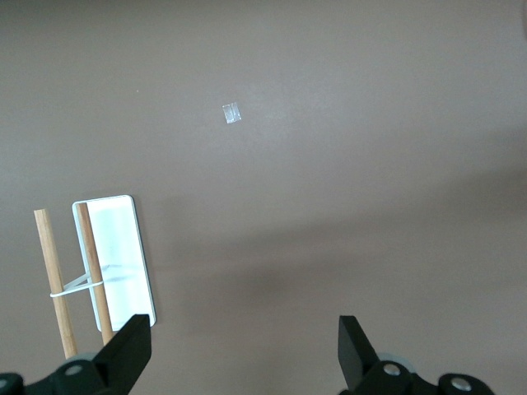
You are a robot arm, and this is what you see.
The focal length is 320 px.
Input: hmm, the small pale scrap at [231, 110]... left of my hand or right?
Output: Left.
Input: How far should the end effector advance along its axis to be level with the small pale scrap at [231, 110]? Don't use digits.
Output: Thirty-eight centimetres.
